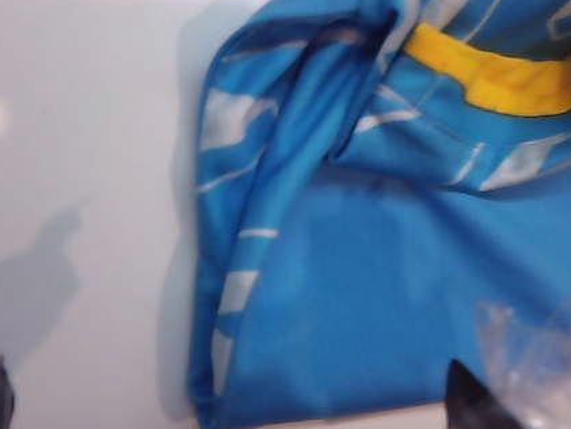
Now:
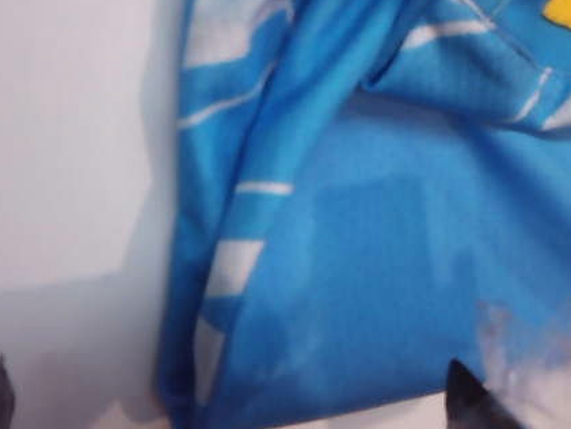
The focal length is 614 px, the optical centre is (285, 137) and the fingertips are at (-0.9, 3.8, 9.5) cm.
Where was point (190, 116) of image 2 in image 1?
[204, 184]
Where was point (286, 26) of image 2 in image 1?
[273, 119]
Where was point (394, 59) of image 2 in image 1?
[349, 139]
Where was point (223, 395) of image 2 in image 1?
[233, 387]
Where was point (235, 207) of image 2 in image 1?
[238, 247]
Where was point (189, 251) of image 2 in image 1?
[207, 284]
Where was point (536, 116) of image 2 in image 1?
[472, 179]
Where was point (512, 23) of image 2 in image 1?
[433, 111]
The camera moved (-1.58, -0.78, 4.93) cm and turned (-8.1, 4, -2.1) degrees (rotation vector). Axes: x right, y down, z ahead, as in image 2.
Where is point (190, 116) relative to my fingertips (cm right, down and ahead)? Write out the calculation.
In image 1: (204, 184)
Lens distortion: small
Corrected for the turn = (204, 184) rotated by (8.1, -4, 2.1) degrees = (160, 93)
Disparity in x = 160 − 190 = -30 px
Pixels from centre = 160 − 285 = -125 px
Depth = (focal length × move right − pixels from centre × move ahead) ÷ disparity = (614 × (-1.58) − (-125) × 4.93) ÷ (-30) = (-970.12 − (-616.25)) ÷ (-30) = -353.87 ÷ (-30) = 11.8 cm
Right of the camera = (x − centre x) × depth ÷ focal length = (190 − 285) × 11.8 ÷ 614 = -1.8 cm
Down from the camera = (y − centre y) × depth ÷ focal length = (116 − 137) × 11.8 ÷ 614 = -0.4 cm
From the fingertips = (right, down, depth) − fingertips = (-1.8, -0.4, 11.8) − (-0.9, 3.8, 9.5) = (-0.9, -4.2, 2.3) cm
Between the fingers? no
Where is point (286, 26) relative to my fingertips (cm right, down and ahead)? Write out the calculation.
In image 1: (273, 119)
Lens distortion: small
Corrected for the turn = (273, 119) rotated by (8.1, -4, 2.1) degrees = (232, 30)
Disparity in x = 232 − 286 = -54 px
Pixels from centre = 232 − 285 = -53 px
Depth = (focal length × move right − pixels from centre × move ahead) ÷ disparity = (614 × (-1.58) − (-53) × 4.93) ÷ (-54) = (-970.12 − (-261.29)) ÷ (-54) = -708.83 ÷ (-54) = 13.1 cm
Right of the camera = (x − centre x) × depth ÷ focal length = (286 − 285) × 13.1 ÷ 614 = 0.0 cm
Down from the camera = (y − centre y) × depth ÷ focal length = (26 − 137) × 13.1 ÷ 614 = -2.4 cm
From the fingertips = (right, down, depth) − fingertips = (0.0, -2.4, 13.1) − (-0.9, 3.8, 9.5) = (0.9, -6.2, 3.6) cm
Between the fingers? no
